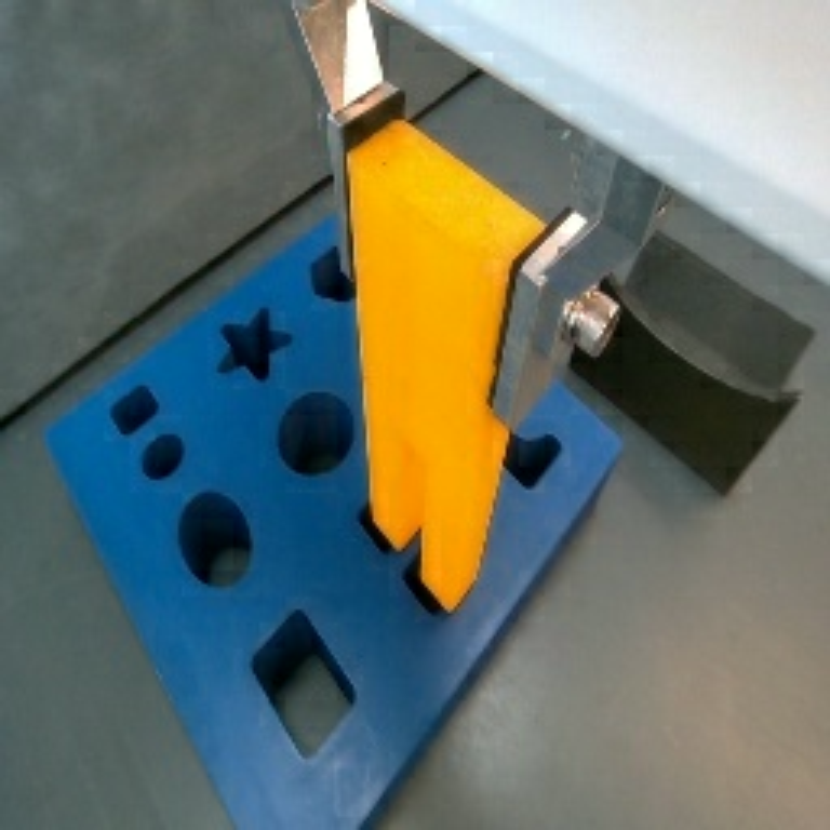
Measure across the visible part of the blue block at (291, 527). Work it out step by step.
Physical size ≈ 23.5 cm
Edge pixels: (101, 390), (477, 662)
Size in the image = sqrt((477 - 101)^2 + (662 - 390)^2) = 464 px
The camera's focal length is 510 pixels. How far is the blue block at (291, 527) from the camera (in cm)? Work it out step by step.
Distance from the camera = focal length * physical size / size in the image = 510 * 23.5 / 464 = 25.8 cm
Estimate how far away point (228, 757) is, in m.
0.205
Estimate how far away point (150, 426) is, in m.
0.280
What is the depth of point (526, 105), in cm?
52.3
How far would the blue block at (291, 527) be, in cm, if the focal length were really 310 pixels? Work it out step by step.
Distance from the camera = focal length * physical size / size in the image = 310 * 23.5 / 464 = 15.7 cm
